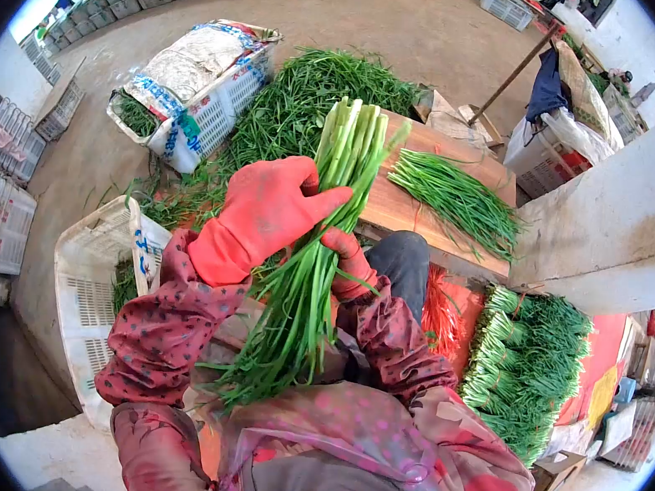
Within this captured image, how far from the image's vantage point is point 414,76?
3.664ft

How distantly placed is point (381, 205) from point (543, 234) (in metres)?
0.725

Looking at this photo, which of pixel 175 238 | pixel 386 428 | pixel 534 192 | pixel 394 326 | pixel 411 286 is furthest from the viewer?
pixel 534 192

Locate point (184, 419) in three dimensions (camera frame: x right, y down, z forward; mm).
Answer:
(-170, 204, 215)

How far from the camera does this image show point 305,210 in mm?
223

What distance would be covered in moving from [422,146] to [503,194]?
324 mm

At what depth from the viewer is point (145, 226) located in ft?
1.944

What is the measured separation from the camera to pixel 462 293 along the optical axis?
2.954 ft

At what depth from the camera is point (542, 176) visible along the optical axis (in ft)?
2.697

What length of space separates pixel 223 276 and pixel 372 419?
0.221 metres

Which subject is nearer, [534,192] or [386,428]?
[386,428]

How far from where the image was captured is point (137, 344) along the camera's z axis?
182mm

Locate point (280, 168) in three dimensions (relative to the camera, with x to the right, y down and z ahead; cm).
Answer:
(-4.0, -6.5, 20.8)

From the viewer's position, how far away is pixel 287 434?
19.1 cm

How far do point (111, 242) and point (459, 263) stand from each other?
135.6 centimetres

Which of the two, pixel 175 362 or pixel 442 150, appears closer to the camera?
pixel 175 362

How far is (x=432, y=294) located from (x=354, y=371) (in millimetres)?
546

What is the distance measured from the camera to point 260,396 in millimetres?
312

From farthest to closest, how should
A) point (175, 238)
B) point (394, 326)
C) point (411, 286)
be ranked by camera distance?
point (411, 286)
point (394, 326)
point (175, 238)

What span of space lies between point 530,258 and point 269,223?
1.044 metres

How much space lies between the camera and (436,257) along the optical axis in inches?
36.04

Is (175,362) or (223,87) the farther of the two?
(223,87)

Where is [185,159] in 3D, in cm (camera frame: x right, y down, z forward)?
(-55.0, -33.2, 84.5)
